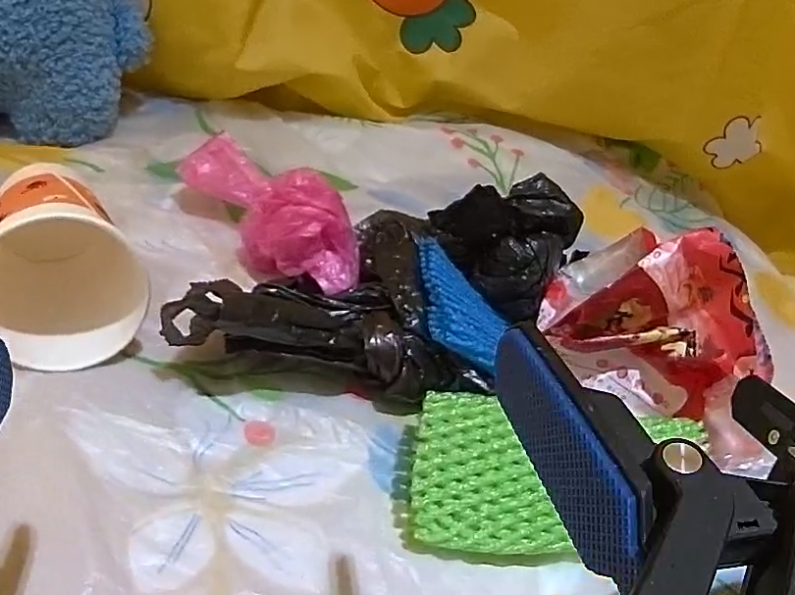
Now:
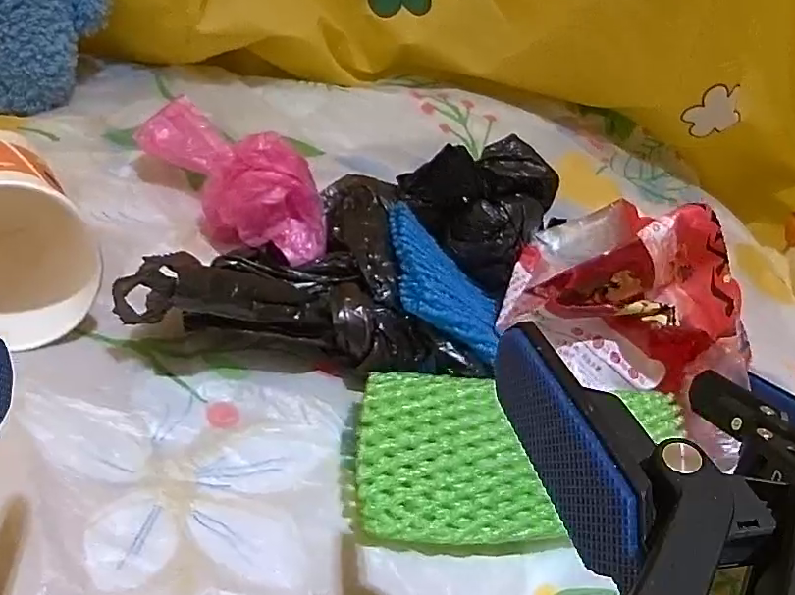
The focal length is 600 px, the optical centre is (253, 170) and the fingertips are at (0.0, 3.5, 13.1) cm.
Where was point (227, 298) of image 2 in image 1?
[267, 322]
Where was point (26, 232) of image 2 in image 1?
[76, 259]
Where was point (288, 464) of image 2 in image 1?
[319, 479]
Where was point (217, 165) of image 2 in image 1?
[256, 199]
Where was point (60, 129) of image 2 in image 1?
[104, 161]
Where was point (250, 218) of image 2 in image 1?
[288, 250]
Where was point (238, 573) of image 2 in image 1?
[269, 578]
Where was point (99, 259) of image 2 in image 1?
[146, 286]
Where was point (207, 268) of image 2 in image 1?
[248, 294]
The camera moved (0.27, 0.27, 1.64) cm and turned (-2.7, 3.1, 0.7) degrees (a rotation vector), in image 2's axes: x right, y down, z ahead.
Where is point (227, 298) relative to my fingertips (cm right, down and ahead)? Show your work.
Same point in image 1: (267, 322)
Lens distortion: small
With the camera's turn undone = (267, 322) rotated by (2.7, -3.1, -0.7) degrees = (236, 292)
Disparity in x = 236 - 227 = 9 px, too small to triangulate
Estimated depth ≈ 19.8 cm
Right of the camera = (x - centre x) × depth / focal length = (227 - 253) × 19.8 / 600 = -0.9 cm
Down from the camera = (y - centre y) × depth / focal length = (298 - 170) × 19.8 / 600 = 4.2 cm
From the fingertips = (right, down, depth) - fingertips = (-0.9, 4.2, 19.8) - (0.0, 3.5, 13.1) = (-0.9, 0.7, 6.7) cm
Would closing now pinch that exact spot? no
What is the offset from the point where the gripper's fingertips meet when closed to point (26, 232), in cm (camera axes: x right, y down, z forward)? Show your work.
Same point in image 1: (76, 259)
Lens distortion: too large to triangulate
Estimated depth ≈ 20.0 cm
Right of the camera ≈ -8.0 cm
Down from the camera ≈ 2.2 cm
From the fingertips = (right, down, depth) - fingertips = (-8.0, 2.2, 20.0) - (0.0, 3.5, 13.1) = (-8.0, -1.3, 6.9) cm
Would closing now pinch that exact spot? no
